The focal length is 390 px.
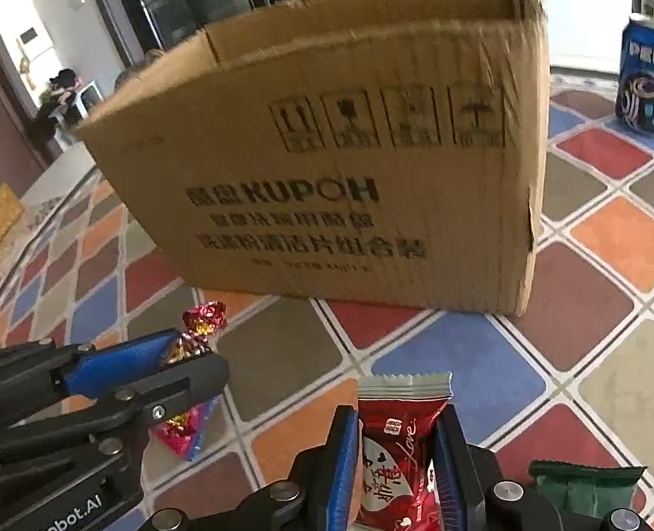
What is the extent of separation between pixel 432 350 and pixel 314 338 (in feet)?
0.222

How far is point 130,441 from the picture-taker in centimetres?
9.2

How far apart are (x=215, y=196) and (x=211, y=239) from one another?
0.041m

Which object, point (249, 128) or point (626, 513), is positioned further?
point (249, 128)

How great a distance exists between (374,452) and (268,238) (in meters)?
0.129

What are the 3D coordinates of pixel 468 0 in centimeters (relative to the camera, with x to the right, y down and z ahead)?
(7.6, -16.5, 18.9)

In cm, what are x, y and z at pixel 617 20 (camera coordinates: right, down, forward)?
(86.6, -84.4, 82.7)

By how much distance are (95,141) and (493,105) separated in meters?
0.195

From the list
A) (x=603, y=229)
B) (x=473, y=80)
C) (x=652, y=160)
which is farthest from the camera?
(x=652, y=160)

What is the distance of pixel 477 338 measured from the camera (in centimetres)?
18.8

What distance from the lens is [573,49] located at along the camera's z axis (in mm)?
442

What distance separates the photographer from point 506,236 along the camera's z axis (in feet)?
0.476

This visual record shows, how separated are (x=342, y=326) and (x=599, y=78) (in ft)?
1.439

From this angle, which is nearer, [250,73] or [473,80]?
[473,80]

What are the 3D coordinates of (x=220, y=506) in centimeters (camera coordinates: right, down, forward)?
(-6.0, 11.9, 16.9)

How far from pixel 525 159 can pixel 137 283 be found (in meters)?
0.316

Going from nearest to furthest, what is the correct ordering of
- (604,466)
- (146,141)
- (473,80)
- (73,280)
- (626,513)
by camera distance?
(626,513), (473,80), (604,466), (146,141), (73,280)

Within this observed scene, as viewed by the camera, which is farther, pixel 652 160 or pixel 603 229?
pixel 652 160

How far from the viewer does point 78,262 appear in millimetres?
404

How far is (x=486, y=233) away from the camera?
0.485 ft

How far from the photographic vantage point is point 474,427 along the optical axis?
0.158 meters

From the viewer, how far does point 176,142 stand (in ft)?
0.546

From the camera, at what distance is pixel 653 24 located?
0.652 feet
